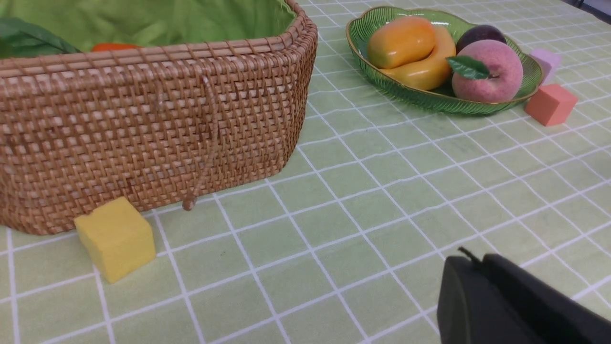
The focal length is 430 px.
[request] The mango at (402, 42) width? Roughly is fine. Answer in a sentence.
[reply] That'd be about 6 cm.
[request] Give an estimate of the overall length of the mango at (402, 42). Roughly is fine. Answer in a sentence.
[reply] I make the mango at (402, 42) about 8 cm.
